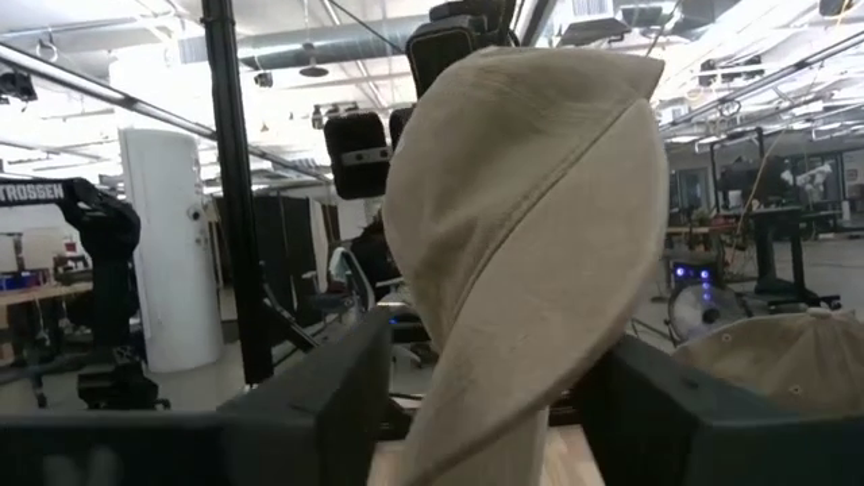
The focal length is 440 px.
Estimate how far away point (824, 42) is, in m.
4.26
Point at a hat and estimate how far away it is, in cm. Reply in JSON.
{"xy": [527, 197], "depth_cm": 9.1}
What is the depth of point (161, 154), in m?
3.86
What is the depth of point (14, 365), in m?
3.31
